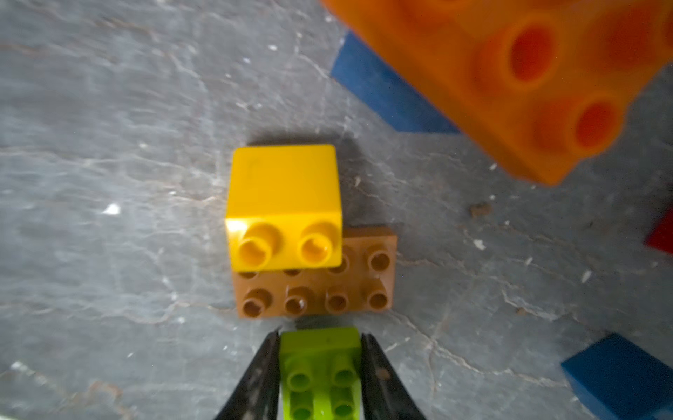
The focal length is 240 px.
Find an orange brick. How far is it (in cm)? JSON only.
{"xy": [349, 287], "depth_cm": 9.2}
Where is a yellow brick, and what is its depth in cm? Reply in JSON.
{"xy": [295, 177], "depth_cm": 7.1}
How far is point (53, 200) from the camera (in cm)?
8.7
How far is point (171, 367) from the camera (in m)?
0.112
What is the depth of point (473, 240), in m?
0.101
